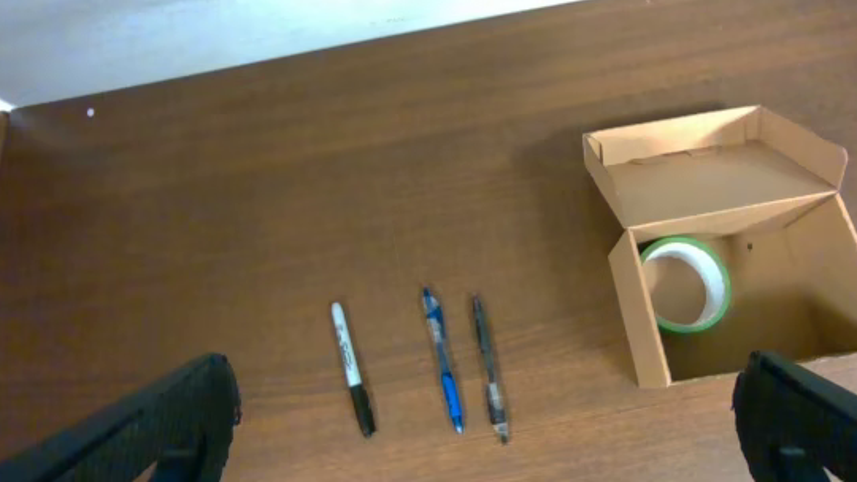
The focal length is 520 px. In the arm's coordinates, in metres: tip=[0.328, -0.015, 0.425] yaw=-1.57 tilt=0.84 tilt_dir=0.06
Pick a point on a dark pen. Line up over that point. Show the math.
Dark pen: at (495, 395)
Spot straight below the gripper: (520, 397)
Gap right in the image ≈ -0.024 m
Gap up in the image ≈ 0.002 m
Image right, in the arm's axes = (cos(yaw), sin(yaw)) = (cos(-1.57), sin(-1.57)) = (0.001, -1.000)
Image up, in the arm's axes = (-sin(yaw), cos(yaw)) = (1.000, 0.001)
Move = gap right * image right + gap up * image up = -0.024 * (0.001, -1.000) + 0.002 * (1.000, 0.001) = (0.002, 0.024) m
Target = tip + move = (0.328, -0.015) + (0.002, 0.024) = (0.330, 0.009) m
Distance to move = sqrt(0.002^2 + 0.024^2) = 0.024 m
Already lined up (within 0.02 m)? 0.024 >= 0.02, so no
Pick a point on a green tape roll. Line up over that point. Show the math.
Green tape roll: at (678, 246)
Spot straight below the gripper: (520, 397)
Gap right in the image ≈ 0.153 m
Gap up in the image ≈ 0.138 m
Image right, in the arm's axes = (cos(yaw), sin(yaw)) = (cos(-1.57), sin(-1.57)) = (0.001, -1.000)
Image up, in the arm's axes = (-sin(yaw), cos(yaw)) = (1.000, 0.001)
Move = gap right * image right + gap up * image up = 0.153 * (0.001, -1.000) + 0.138 * (1.000, 0.001) = (0.138, -0.153) m
Target = tip + move = (0.328, -0.015) + (0.138, -0.153) = (0.466, -0.168) m
Distance to move = sqrt(0.138^2 + (-0.153)^2) = 0.206 m
Already lined up (within 0.02 m)? 0.206 >= 0.02, so no
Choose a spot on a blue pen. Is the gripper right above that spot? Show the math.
Blue pen: at (435, 317)
Spot straight below the gripper: (520, 397)
Gap right in the image ≈ -0.086 m
Gap up in the image ≈ 0.076 m
Image right, in the arm's axes = (cos(yaw), sin(yaw)) = (cos(-1.57), sin(-1.57)) = (0.001, -1.000)
Image up, in the arm's axes = (-sin(yaw), cos(yaw)) = (1.000, 0.001)
Move = gap right * image right + gap up * image up = -0.086 * (0.001, -1.000) + 0.076 * (1.000, 0.001) = (0.076, 0.086) m
Target = tip + move = (0.328, -0.015) + (0.076, 0.086) = (0.404, 0.071) m
Distance to move = sqrt(0.076^2 + 0.086^2) = 0.115 m
Lined up (within 0.02 m)? 0.115 >= 0.02, so no
